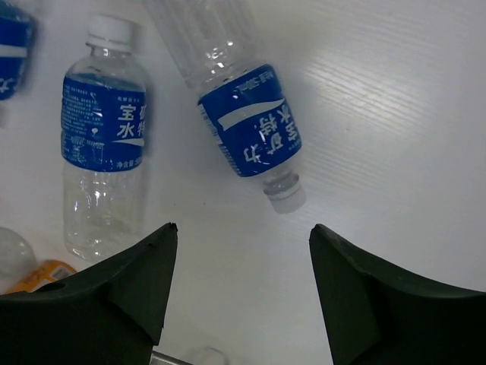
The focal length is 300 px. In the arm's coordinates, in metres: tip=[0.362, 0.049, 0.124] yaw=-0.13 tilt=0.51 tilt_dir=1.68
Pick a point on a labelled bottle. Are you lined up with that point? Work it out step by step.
Labelled bottle: at (250, 129)
Where the gripper would land: (257, 177)
Gap right in the image ≈ -0.005 m
Gap up in the image ≈ 0.037 m
Image right, in the arm's axes = (cos(yaw), sin(yaw)) = (cos(-0.13), sin(-0.13)) = (0.992, -0.130)
Image up, in the arm's axes = (-sin(yaw), cos(yaw)) = (0.130, 0.992)
Move = gap right × image right + gap up × image up = -0.005 × (0.992, -0.130) + 0.037 × (0.130, 0.992) = (0.000, 0.037) m
Target = tip + move = (0.362, 0.049) + (0.000, 0.037) = (0.362, 0.086) m
Length of the move = √(0.000² + 0.037²) = 0.037 m
Lined up (within 0.02 m)? 0.037 ≥ 0.02, so no
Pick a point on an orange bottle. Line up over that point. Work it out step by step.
Orange bottle: at (42, 276)
Where the gripper would land: (257, 177)
Gap right in the image ≈ -0.248 m
Gap up in the image ≈ -0.141 m
Image right, in the arm's axes = (cos(yaw), sin(yaw)) = (cos(-0.13), sin(-0.13)) = (0.992, -0.130)
Image up, in the arm's axes = (-sin(yaw), cos(yaw)) = (0.130, 0.992)
Move = gap right × image right + gap up × image up = -0.248 × (0.992, -0.130) + (-0.141) × (0.130, 0.992) = (-0.264, -0.108) m
Target = tip + move = (0.362, 0.049) + (-0.264, -0.108) = (0.098, -0.059) m
Length of the move = √((-0.264)² + (-0.108)²) = 0.285 m
Lined up to begin with (within 0.02 m)? 0.285 ≥ 0.02, so no
